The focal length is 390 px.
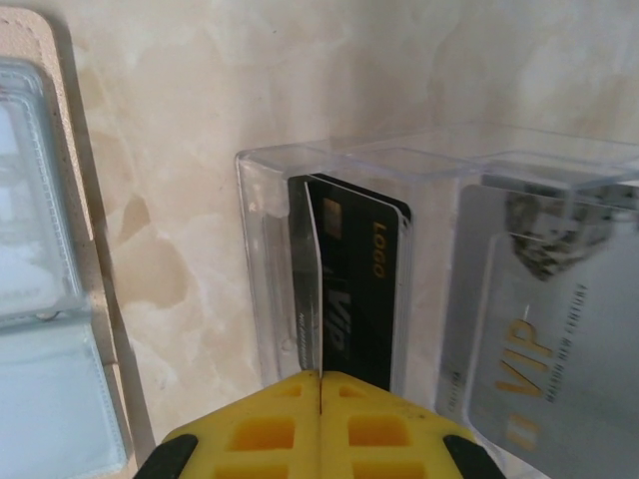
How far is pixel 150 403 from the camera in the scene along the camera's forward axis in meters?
0.147

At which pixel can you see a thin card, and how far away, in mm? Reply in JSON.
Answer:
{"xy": [305, 269], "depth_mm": 131}

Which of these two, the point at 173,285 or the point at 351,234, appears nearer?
the point at 351,234

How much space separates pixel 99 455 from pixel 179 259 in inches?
2.98

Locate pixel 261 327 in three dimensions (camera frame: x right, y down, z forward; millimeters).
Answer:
(-23, 33, 154)

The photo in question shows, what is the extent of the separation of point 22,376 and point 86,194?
2.28 inches

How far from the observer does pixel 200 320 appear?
14.2 centimetres

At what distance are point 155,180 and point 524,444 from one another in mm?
140

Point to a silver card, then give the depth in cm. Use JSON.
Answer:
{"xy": [529, 369], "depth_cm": 11.1}

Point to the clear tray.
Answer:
(270, 170)

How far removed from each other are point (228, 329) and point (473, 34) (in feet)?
0.468

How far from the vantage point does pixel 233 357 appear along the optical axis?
15.4 centimetres

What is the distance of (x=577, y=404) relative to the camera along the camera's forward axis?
105mm

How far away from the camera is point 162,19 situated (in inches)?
4.09

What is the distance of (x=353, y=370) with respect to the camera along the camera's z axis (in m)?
0.122

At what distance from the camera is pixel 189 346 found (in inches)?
5.68

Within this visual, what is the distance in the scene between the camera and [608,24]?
0.167m

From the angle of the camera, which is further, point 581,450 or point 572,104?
point 572,104

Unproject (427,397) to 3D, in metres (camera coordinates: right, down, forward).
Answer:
(0.039, 0.055, 0.140)

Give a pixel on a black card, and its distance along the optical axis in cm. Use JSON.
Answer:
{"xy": [364, 289], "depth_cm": 10.7}

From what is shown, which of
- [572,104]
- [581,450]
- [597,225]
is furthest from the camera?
[572,104]
